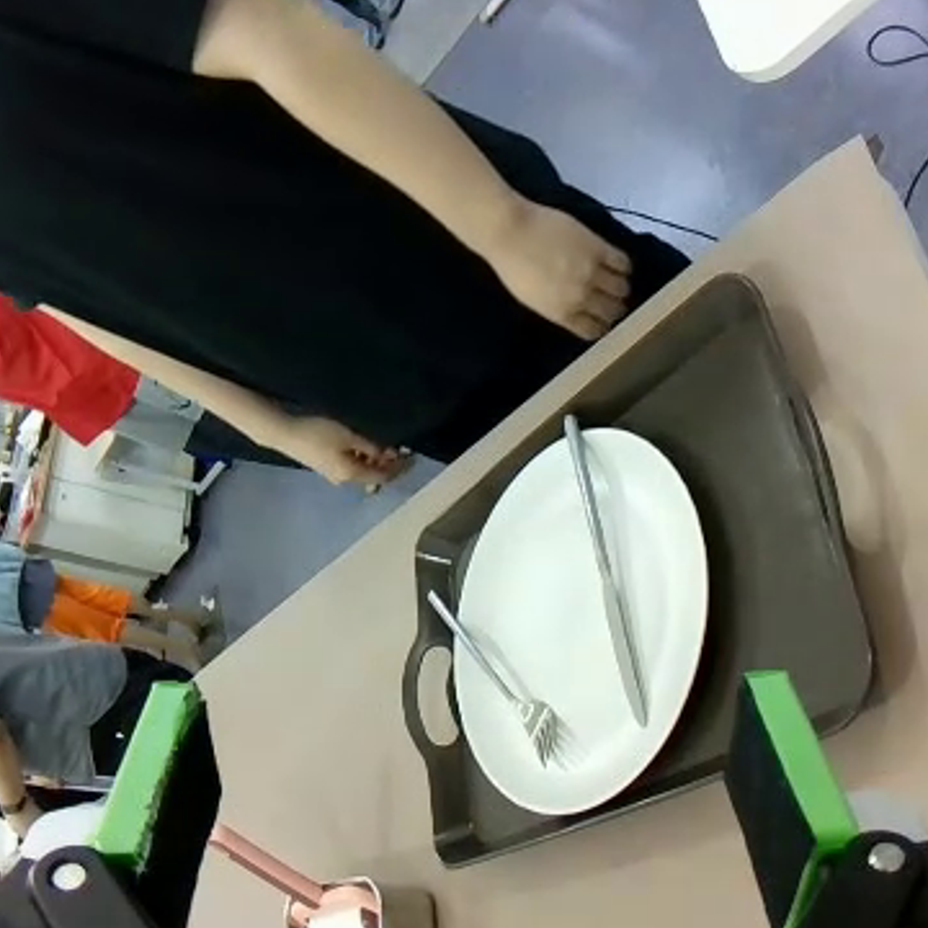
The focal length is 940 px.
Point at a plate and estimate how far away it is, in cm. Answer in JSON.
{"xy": [529, 601], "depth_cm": 66.3}
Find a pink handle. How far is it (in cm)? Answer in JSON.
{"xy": [266, 872], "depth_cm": 70.8}
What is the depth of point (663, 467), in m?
0.570
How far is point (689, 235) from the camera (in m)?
1.894
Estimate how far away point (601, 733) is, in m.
0.567
